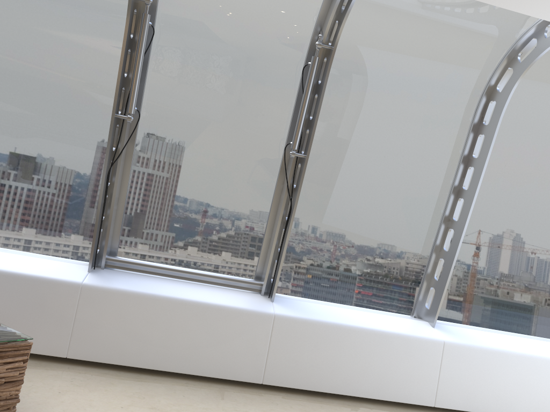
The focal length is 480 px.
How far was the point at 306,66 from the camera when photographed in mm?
3970

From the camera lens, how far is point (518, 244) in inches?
183

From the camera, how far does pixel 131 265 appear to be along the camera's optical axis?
4.07 meters

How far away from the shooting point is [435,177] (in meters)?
4.38

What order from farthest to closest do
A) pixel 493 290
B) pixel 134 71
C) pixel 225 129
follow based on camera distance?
pixel 493 290 > pixel 225 129 > pixel 134 71

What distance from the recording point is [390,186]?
435 centimetres

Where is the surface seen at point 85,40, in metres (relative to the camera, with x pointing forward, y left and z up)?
(3.77, 1.50, 1.31)

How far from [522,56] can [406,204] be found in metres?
1.56

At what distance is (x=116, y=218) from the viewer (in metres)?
4.09

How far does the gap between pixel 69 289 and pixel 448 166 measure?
3.41 m

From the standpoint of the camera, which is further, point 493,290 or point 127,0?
point 493,290

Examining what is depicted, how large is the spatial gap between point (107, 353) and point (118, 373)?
179 mm

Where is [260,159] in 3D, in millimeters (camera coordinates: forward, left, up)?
(4150, 129, 409)

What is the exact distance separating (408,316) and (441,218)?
103 centimetres

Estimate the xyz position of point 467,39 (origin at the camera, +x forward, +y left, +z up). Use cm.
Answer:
(389, -157, 136)

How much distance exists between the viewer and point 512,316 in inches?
190

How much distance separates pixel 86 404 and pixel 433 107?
3.57 metres

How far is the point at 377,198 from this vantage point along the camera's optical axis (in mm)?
4360

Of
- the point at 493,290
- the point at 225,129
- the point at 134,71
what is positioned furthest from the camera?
the point at 493,290

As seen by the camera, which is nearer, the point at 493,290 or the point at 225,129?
the point at 225,129

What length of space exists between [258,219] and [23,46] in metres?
2.34

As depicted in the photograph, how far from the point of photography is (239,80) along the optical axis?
3.97m
